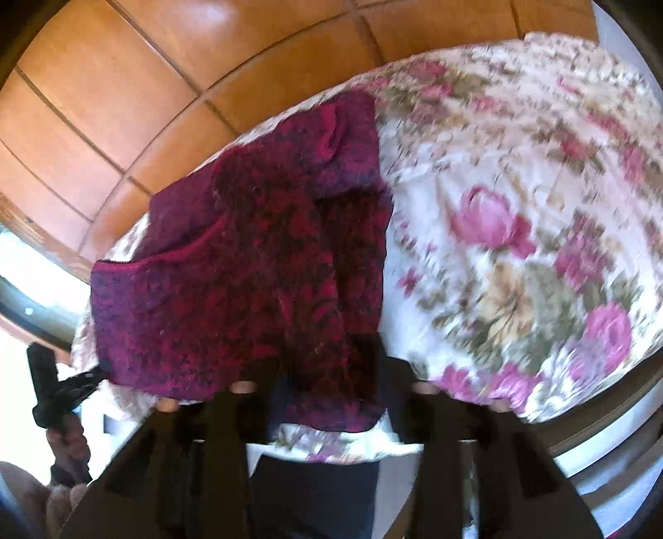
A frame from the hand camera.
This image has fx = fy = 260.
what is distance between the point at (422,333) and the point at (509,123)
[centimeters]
23.9

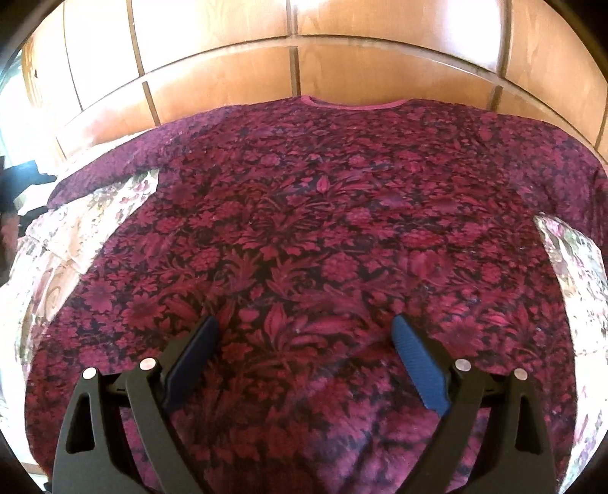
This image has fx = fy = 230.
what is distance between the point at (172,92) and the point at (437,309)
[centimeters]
61.9

